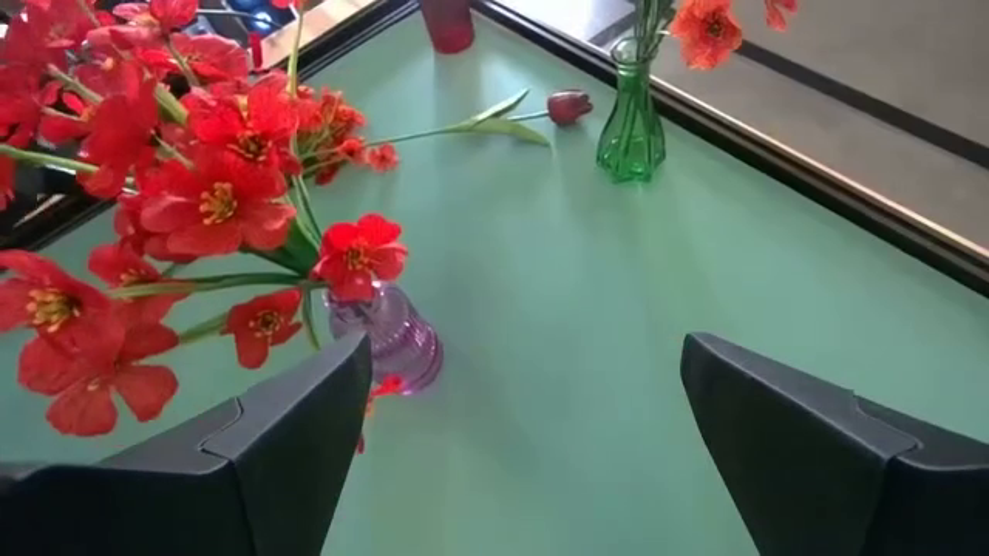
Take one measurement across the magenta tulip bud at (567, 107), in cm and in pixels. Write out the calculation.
True size ≈ 4.3 cm
Edge pixels: (549, 113), (589, 100)
Apparent size = √((589 - 549)² + (113 - 100)²) = 42 px
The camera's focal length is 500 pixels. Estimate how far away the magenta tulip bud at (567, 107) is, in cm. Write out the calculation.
Distance = focal length · true size / apparent size = 500 · 4.3 / 42 = 51.2 cm
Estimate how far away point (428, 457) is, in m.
0.390
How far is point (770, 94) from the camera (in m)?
1.630
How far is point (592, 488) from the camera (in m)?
0.353
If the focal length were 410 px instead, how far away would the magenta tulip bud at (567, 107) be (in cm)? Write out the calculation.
Distance = focal length · true size / apparent size = 410 · 4.3 / 42 = 42.0 cm
